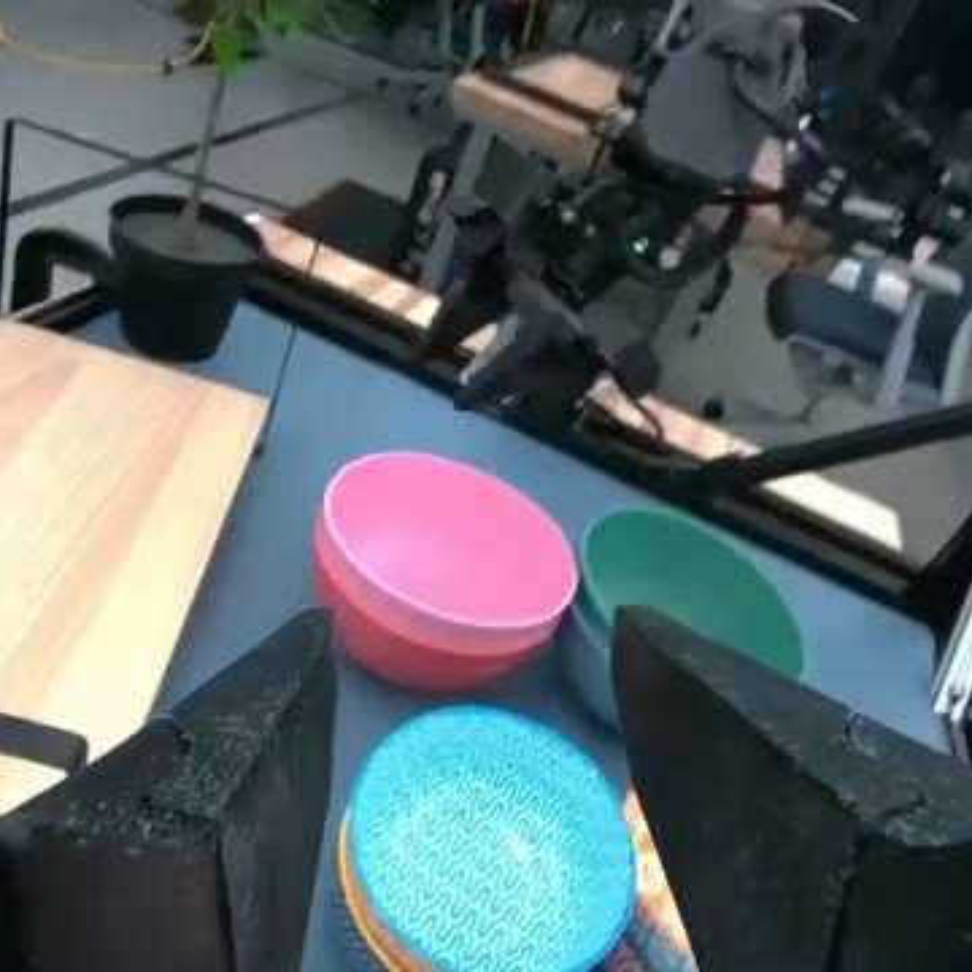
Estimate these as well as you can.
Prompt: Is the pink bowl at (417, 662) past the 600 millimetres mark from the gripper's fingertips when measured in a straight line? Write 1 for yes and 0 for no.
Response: 0

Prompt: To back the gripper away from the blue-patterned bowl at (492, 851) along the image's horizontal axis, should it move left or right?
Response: left

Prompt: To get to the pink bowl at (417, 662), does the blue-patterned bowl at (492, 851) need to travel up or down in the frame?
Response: up

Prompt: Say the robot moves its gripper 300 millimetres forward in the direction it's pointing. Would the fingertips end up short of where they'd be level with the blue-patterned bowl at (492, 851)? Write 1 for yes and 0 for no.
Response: 0

